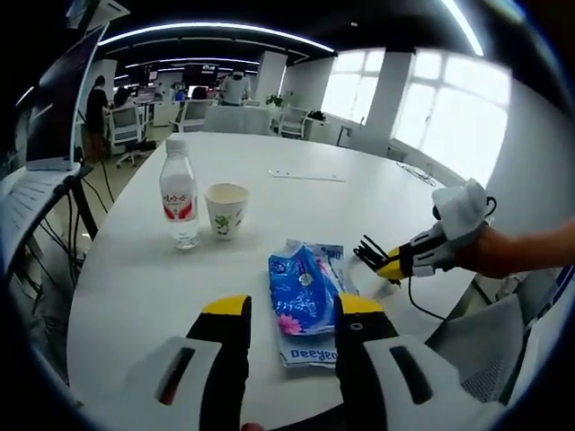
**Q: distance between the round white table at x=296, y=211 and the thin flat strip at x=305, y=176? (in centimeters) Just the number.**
23.5

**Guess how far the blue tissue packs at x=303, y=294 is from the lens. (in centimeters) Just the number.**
23.4

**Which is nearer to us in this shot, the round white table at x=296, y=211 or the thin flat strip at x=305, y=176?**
round white table

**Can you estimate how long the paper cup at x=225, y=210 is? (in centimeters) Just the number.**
9.7

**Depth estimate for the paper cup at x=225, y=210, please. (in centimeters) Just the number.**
27.7

